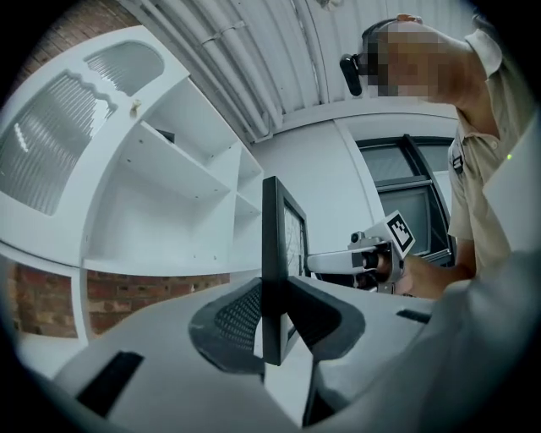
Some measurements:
What's the depth of the surface at 298,185 in this frame? Tell me briefly.
Roughly 111 centimeters.
In terms of distance to the camera, which is greater: the surface at 319,276 or the surface at 330,134? Tell me briefly.
The surface at 330,134, by depth.
Quick one: depth of the surface at 379,186? Tell me briefly.
109 centimeters from the camera.
Where along the depth axis is the surface at 297,225, counting from the camera? Tell me briefly.
It's roughly 15 centimeters from the lens.
Report the depth value at the surface at 265,212. Tell me briefly.
Depth: 12 centimeters.
Tell me how far into the scene the surface at 165,274 sits, measured from the camera. Tell me briefly.
Depth: 22 centimeters.
